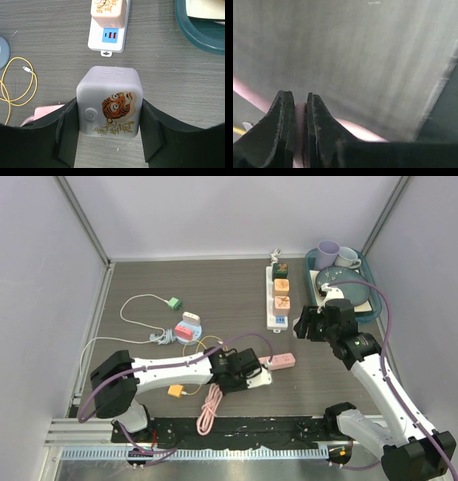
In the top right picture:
The z-distance from the camera to the spot at (x=323, y=147) is 75 mm.
The segment joining the spot at (x=414, y=101) and the spot at (x=355, y=128) has a length of 47 mm.
Measured from the camera, the closer of the spot at (x=255, y=144) and the spot at (x=355, y=128) is the spot at (x=255, y=144).
From the viewpoint of this photo, the spot at (x=394, y=111) is 218 mm away.
